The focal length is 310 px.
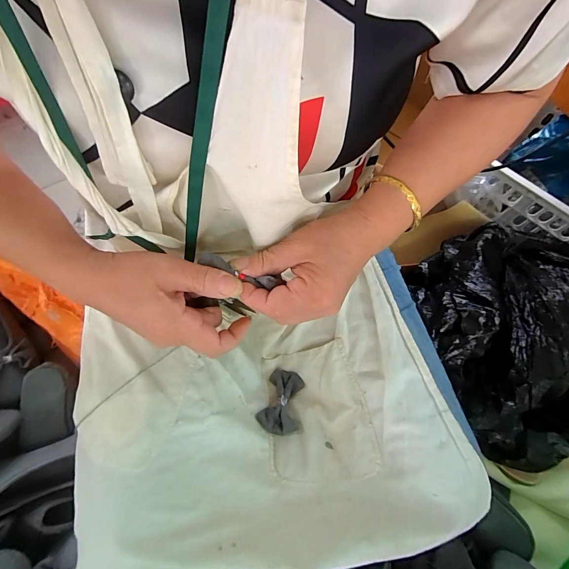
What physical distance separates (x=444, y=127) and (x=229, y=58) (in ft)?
0.65

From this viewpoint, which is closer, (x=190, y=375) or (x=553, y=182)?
(x=190, y=375)

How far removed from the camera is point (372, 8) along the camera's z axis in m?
0.15

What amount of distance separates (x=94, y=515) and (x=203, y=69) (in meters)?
0.35

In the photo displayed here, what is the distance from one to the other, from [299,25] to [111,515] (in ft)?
1.20

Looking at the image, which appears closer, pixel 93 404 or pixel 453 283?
pixel 93 404

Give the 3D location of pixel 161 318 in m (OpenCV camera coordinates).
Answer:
(-0.093, 0.026, 0.237)

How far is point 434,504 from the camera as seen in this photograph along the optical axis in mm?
292

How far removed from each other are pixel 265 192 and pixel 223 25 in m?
0.08

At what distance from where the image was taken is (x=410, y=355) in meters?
0.34

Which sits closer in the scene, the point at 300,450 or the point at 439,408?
the point at 439,408

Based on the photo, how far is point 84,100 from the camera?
0.538 ft

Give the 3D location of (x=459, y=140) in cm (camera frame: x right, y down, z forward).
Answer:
(13.9, -11.4, 24.8)

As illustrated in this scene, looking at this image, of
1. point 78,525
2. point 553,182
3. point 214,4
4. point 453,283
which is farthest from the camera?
point 553,182

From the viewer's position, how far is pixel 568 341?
1.451 feet

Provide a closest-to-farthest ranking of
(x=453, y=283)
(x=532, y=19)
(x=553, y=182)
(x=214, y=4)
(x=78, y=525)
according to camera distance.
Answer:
(x=214, y=4), (x=532, y=19), (x=78, y=525), (x=453, y=283), (x=553, y=182)

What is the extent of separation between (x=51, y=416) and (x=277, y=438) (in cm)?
40.4

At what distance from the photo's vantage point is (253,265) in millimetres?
259

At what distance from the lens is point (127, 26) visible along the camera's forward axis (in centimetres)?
14.2

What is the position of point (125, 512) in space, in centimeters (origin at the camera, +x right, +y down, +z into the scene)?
(-13.6, 19.5, 26.7)

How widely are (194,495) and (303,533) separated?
110mm

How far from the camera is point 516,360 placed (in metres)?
0.48

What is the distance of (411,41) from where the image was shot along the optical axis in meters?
0.16
